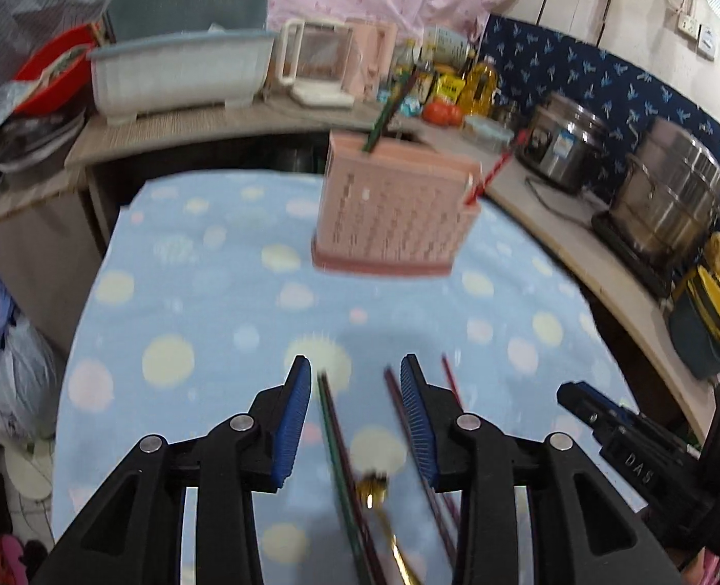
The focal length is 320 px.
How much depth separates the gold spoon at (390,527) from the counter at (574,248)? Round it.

About 33 cm.

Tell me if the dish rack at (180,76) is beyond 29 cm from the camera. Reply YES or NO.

YES

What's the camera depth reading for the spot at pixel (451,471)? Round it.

Its depth is about 6 cm.

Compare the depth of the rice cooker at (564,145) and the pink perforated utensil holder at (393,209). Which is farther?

The rice cooker is the more distant one.

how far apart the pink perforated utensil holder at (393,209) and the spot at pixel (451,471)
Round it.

~28 cm

